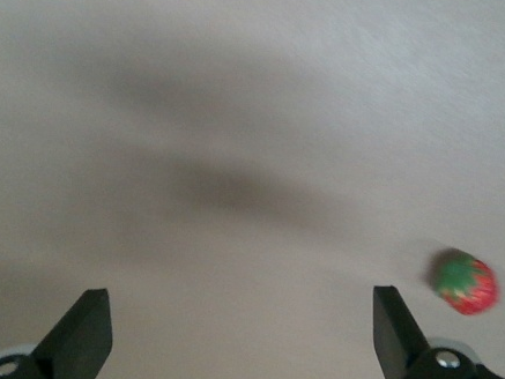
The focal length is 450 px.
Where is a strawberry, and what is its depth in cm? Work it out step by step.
Pixel: (466, 281)
Edges: (449, 303), (487, 266)
Size in pixels = sqrt((487 - 449)^2 + (303 - 266)^2) = 53 px
Physical size: about 2.9 cm
Distance = focal length * physical size / size in pixels = 450 * 2.9 / 53 = 24.6 cm
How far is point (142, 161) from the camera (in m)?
0.255
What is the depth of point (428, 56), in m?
0.239
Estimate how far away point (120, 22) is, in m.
0.241
